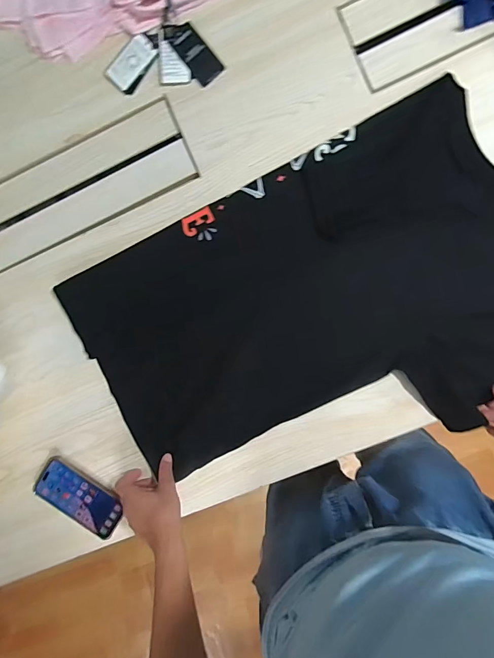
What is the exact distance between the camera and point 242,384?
69.1cm

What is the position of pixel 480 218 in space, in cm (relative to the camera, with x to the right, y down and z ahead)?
(35.9, -17.0, 57.0)

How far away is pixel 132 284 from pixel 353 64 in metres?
0.505

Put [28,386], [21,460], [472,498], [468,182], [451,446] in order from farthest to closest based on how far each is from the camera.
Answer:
[451,446] → [21,460] → [28,386] → [468,182] → [472,498]

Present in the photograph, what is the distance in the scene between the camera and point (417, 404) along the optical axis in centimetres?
59.9

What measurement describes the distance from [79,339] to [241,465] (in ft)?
1.180

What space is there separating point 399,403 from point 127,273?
0.495 meters

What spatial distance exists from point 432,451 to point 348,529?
20.9 centimetres

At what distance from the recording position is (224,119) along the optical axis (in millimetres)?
624

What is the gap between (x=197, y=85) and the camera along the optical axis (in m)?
0.618

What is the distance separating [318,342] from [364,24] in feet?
1.709

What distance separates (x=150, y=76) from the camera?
0.617 metres

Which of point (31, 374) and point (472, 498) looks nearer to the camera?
point (472, 498)

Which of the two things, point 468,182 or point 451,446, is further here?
point 451,446

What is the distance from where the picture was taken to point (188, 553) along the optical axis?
4.611 feet

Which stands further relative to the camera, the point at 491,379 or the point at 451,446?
the point at 451,446

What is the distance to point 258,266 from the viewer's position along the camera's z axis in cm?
65.4

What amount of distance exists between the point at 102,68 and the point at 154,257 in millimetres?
336

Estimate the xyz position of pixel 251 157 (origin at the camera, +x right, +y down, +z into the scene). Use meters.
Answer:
(0.007, -0.283, 0.613)

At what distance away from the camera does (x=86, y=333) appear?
0.636 m

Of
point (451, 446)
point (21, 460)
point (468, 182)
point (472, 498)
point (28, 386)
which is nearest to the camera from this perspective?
point (472, 498)

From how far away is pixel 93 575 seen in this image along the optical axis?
1.632 meters

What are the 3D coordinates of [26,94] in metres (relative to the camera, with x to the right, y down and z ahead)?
(-0.382, -0.407, 0.642)
